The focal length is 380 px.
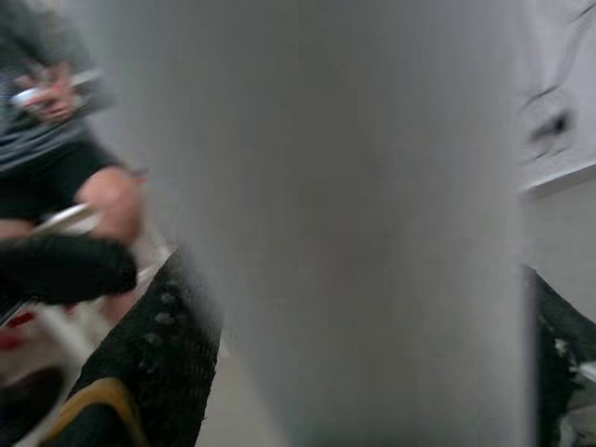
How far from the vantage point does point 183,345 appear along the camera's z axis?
0.210 ft

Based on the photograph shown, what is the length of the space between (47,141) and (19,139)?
0.062 meters

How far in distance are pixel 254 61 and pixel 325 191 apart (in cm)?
1.9

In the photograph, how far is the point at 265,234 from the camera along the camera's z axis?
0.052 meters

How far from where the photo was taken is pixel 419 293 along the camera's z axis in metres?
0.053

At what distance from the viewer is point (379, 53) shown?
48 mm

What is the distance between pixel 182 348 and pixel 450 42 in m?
0.061

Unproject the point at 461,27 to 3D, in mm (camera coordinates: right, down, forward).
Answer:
(20, -23, 46)

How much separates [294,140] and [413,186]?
0.055 ft

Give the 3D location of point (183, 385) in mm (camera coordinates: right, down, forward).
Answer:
(-20, 28, 63)

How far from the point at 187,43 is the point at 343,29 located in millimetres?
20

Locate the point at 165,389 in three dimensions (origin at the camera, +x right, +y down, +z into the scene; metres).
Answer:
(-0.022, 0.027, 0.060)

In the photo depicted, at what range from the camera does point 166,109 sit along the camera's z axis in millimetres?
48

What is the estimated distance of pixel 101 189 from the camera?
33.24 inches

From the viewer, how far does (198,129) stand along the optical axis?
4.8 centimetres

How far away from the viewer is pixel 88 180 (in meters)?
0.893

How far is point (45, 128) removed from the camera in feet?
2.968

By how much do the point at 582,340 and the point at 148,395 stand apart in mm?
69
